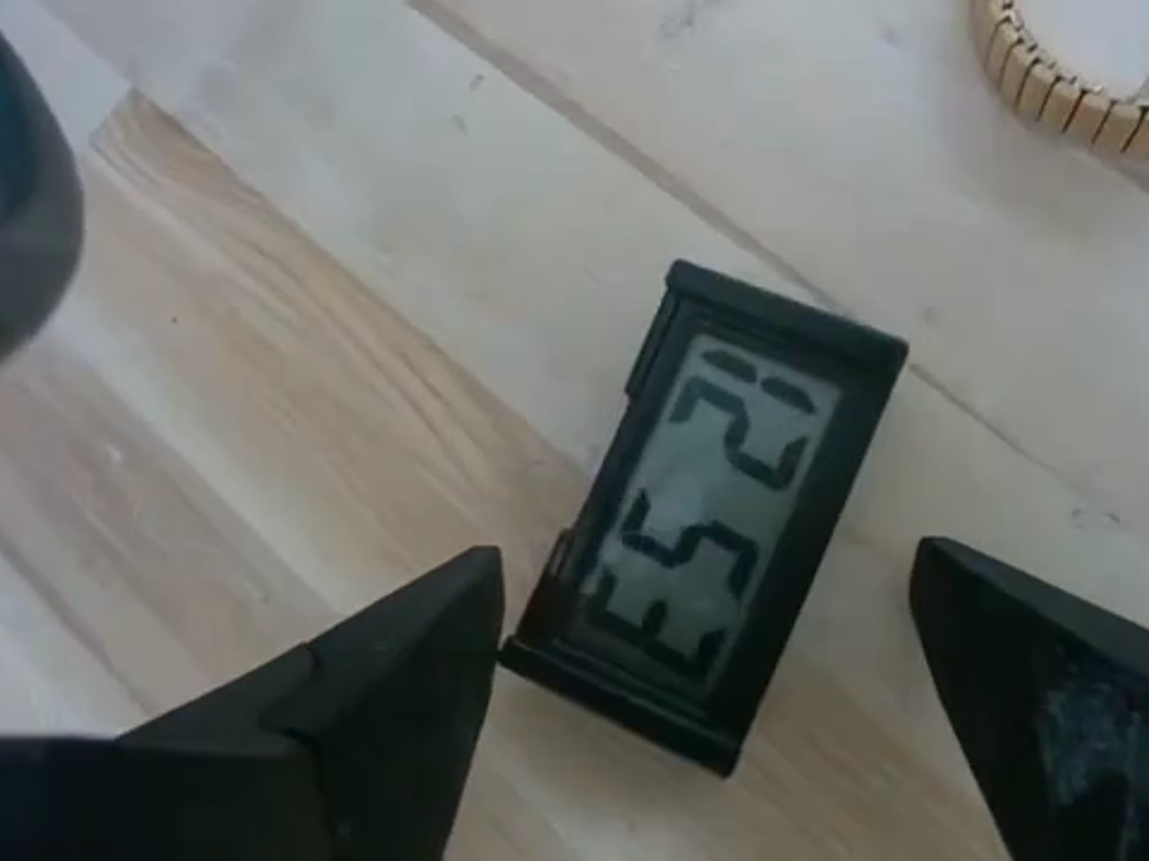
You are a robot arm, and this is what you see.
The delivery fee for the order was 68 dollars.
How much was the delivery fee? 68 dollars
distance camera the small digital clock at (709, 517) 108 mm
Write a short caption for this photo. Gripper over a small digital display
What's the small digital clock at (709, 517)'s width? 33 mm
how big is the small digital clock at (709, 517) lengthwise 63 mm
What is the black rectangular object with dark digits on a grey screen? It is a small digital display, like a little clock.
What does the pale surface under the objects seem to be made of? It seems to be made of wood, or something with a wood-grain look.
